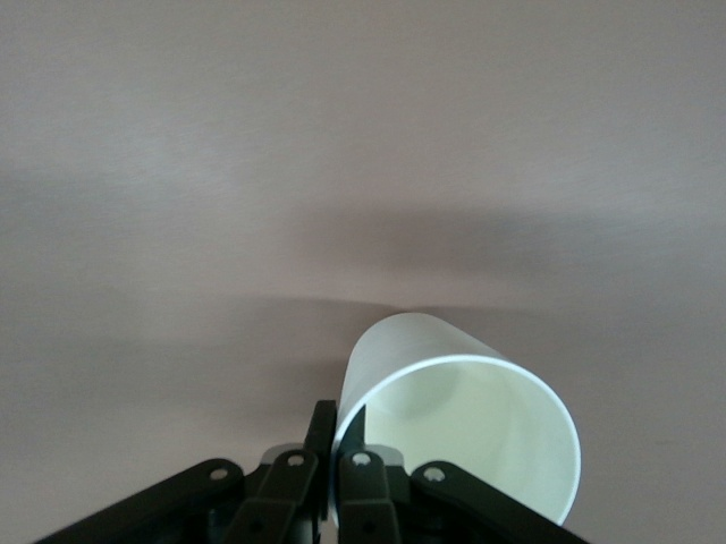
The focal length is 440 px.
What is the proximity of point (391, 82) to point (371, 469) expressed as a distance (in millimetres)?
166

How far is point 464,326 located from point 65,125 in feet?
0.690

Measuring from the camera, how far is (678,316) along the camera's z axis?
0.231 meters

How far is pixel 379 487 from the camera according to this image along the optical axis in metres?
0.105

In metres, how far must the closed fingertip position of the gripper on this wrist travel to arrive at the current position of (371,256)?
0.089

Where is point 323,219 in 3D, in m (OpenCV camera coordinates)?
(-0.020, -0.028, 0.211)

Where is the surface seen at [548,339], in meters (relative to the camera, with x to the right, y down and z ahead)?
(0.095, 0.033, 0.228)

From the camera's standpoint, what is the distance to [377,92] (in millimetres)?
202

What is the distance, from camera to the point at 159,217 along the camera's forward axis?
0.206 m

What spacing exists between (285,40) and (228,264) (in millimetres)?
106

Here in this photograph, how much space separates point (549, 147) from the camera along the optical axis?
0.212 m

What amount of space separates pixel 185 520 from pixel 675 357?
24.8 centimetres

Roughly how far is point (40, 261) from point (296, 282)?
12.1cm

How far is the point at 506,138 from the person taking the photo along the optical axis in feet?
0.687

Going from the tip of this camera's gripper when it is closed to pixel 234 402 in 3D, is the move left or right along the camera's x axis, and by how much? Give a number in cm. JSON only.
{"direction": "left", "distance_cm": 5.7}

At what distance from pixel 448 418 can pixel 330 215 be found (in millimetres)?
109

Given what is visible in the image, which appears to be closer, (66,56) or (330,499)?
(330,499)

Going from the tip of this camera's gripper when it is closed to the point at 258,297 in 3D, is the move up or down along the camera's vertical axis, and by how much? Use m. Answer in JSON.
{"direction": "up", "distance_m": 0.052}

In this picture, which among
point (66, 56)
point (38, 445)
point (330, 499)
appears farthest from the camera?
point (38, 445)

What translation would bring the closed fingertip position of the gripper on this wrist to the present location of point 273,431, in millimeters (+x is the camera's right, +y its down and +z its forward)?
(-38, 18, 63)

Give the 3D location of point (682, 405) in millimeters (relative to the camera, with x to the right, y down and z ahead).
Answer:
(174, 71, 240)

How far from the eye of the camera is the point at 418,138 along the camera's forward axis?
207 millimetres

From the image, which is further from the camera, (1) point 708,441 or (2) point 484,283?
(1) point 708,441

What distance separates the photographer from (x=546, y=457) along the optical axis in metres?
0.144

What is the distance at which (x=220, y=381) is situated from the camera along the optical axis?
0.726ft

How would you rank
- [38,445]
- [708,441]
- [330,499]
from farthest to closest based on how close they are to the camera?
[708,441] → [38,445] → [330,499]
